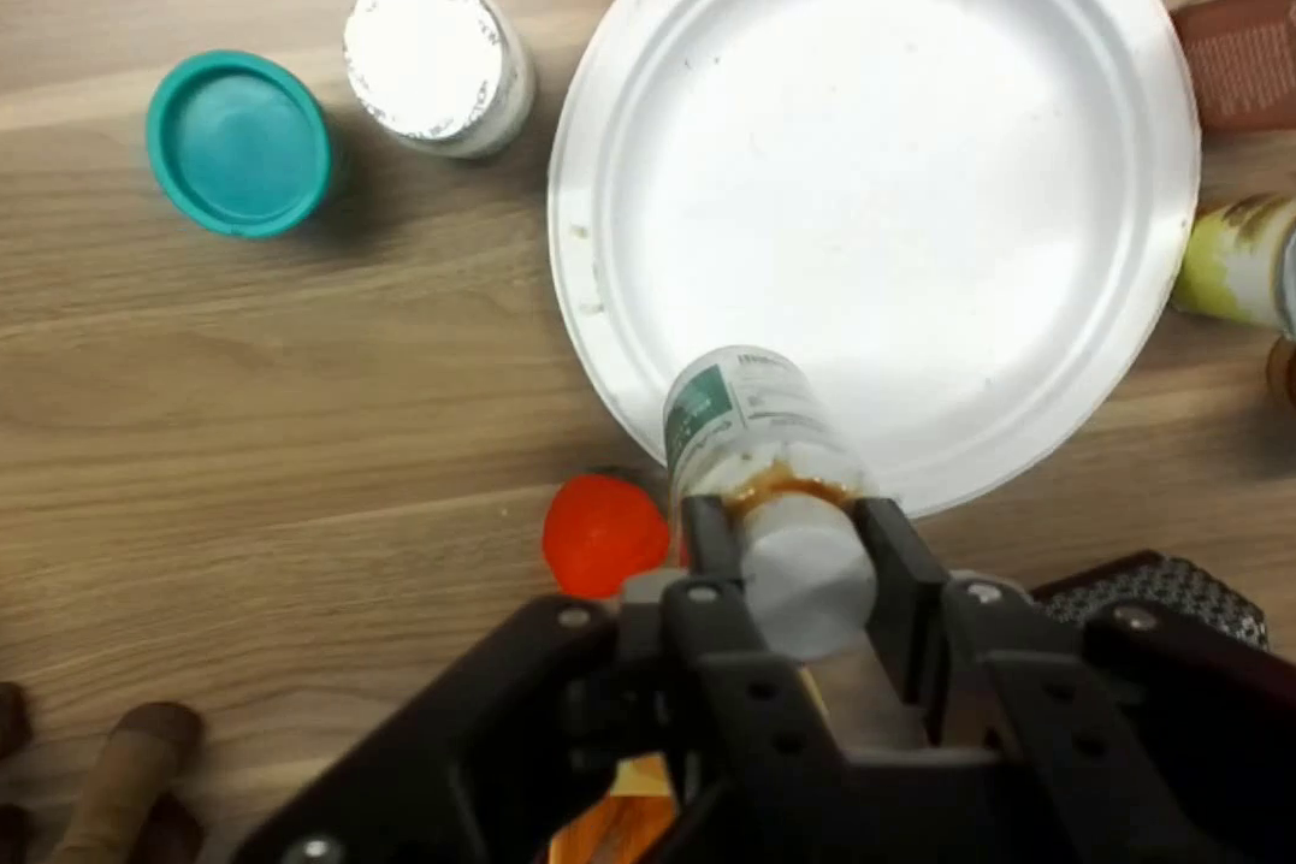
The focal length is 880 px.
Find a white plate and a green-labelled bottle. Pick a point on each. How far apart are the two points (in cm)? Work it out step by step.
White plate: pixel (882, 226), depth: about 31.5 cm
Green-labelled bottle: pixel (743, 413), depth: about 18.8 cm
Offset in the image plane: about 9.6 cm
Depth offset = 31.5 - 18.8 = 12.7 cm
Straight-line distance = sqrt(offset in the image plane^2 + depth offset^2) = sqrt(9.6^2 + 12.7^2) = 15.9 cm
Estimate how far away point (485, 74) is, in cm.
22.2
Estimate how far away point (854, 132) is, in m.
0.306
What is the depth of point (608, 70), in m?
0.288
